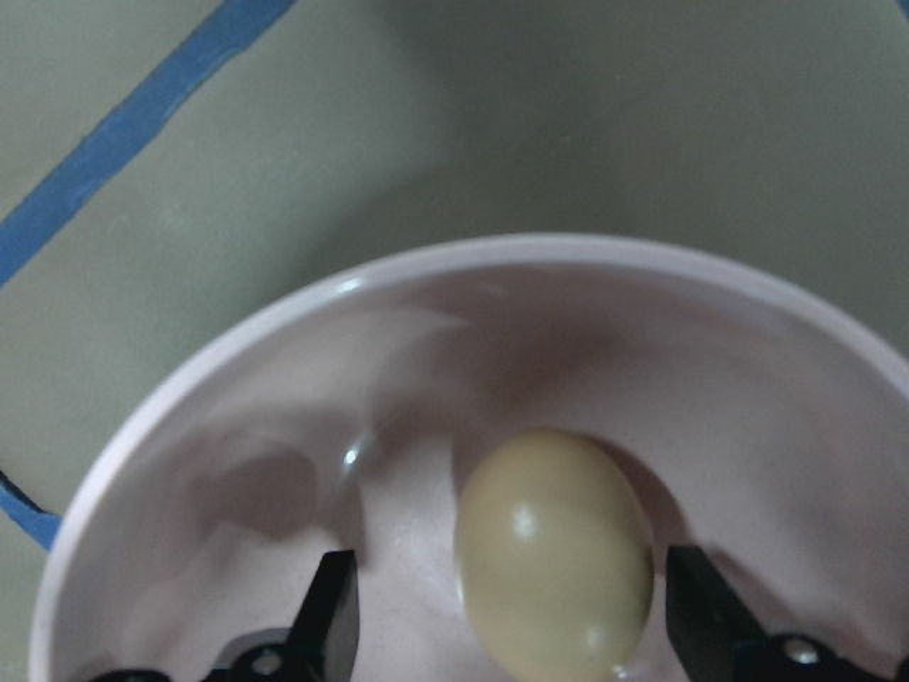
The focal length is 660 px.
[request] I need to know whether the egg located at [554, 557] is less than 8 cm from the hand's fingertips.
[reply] yep
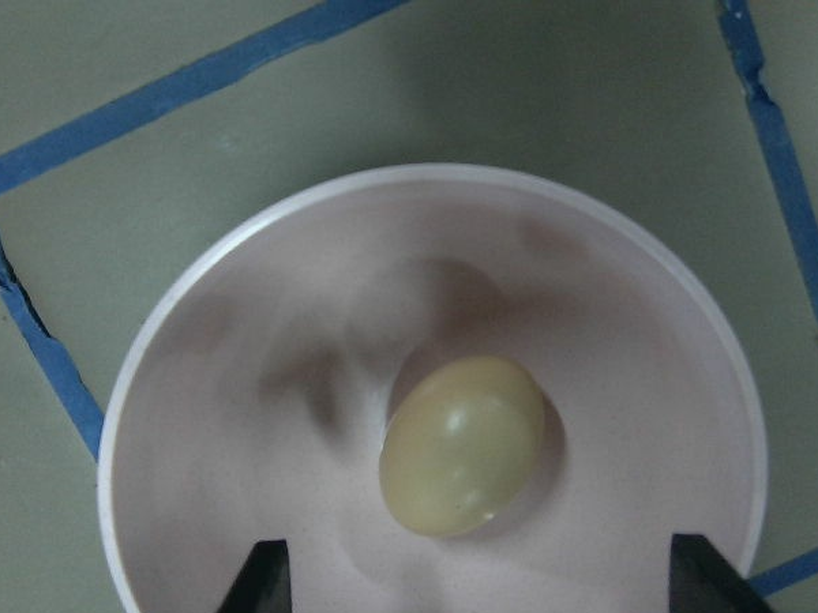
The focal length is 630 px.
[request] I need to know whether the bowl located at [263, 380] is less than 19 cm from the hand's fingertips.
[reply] yep
